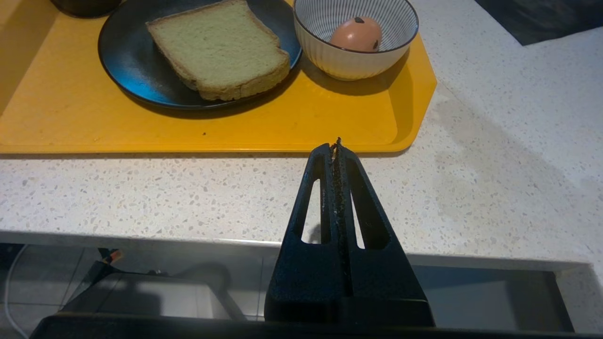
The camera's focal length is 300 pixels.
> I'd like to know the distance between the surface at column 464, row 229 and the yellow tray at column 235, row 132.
21.7 cm.
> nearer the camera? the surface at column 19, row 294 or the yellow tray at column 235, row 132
The yellow tray at column 235, row 132.
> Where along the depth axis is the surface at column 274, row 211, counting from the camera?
24.7 cm.
